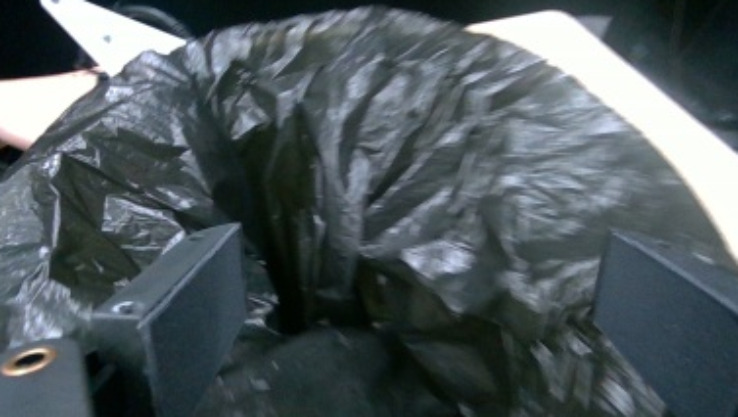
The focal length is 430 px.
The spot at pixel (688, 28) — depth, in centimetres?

132.1 cm

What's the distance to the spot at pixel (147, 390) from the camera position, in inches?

2.5 in

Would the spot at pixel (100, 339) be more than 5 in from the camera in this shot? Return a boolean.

False

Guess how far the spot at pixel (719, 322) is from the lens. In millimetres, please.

63 mm

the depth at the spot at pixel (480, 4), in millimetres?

1226 mm

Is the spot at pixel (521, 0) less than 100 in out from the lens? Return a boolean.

True

